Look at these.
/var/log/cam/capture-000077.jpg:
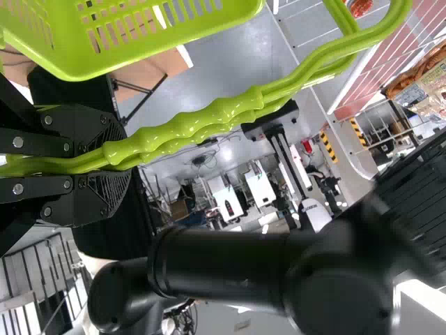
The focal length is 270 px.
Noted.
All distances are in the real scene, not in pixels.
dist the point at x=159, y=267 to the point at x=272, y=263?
0.130 m

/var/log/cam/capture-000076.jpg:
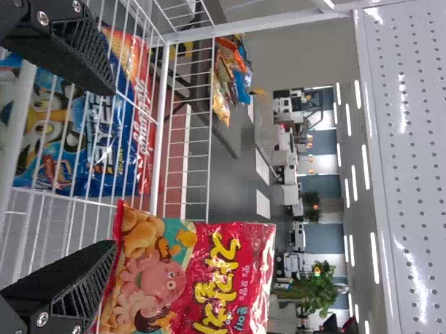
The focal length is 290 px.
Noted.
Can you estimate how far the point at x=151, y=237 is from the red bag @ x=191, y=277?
0.072 m

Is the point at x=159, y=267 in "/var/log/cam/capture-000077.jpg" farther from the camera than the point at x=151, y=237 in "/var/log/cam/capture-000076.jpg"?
no

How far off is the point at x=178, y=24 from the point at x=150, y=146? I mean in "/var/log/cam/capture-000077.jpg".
0.206 m

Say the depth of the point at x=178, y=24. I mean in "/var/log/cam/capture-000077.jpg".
0.308 m

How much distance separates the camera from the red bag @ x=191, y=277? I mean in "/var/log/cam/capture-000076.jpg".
0.359 m

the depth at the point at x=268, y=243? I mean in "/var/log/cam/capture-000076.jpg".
0.420 m

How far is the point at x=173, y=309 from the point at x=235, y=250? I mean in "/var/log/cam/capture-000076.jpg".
0.105 m

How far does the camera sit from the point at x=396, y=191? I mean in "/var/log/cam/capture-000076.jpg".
0.383 m

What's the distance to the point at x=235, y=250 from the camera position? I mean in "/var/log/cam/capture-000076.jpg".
0.386 m

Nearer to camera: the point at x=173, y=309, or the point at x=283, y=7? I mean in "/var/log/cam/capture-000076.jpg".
the point at x=173, y=309

